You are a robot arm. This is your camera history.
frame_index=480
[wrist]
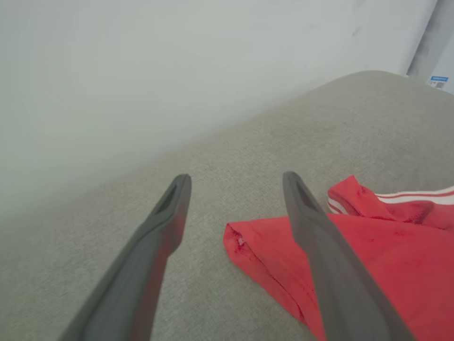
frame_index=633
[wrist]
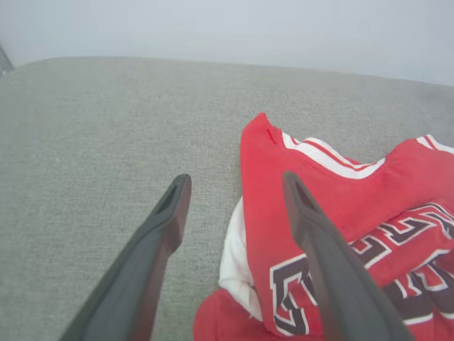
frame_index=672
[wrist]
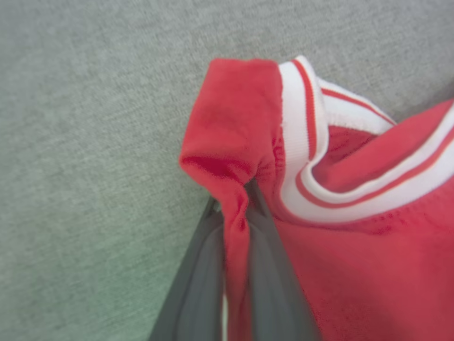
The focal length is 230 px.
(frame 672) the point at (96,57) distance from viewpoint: 108 millimetres
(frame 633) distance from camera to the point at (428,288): 136 millimetres
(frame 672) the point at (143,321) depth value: 103 millimetres
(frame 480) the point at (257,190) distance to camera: 286 millimetres
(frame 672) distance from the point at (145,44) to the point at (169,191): 68 millimetres
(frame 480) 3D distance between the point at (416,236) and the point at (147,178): 314 millimetres
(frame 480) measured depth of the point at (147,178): 339 millimetres
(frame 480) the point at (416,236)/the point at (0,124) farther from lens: The point at (0,124)
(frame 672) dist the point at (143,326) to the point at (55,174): 75 millimetres
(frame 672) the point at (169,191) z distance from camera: 103 millimetres
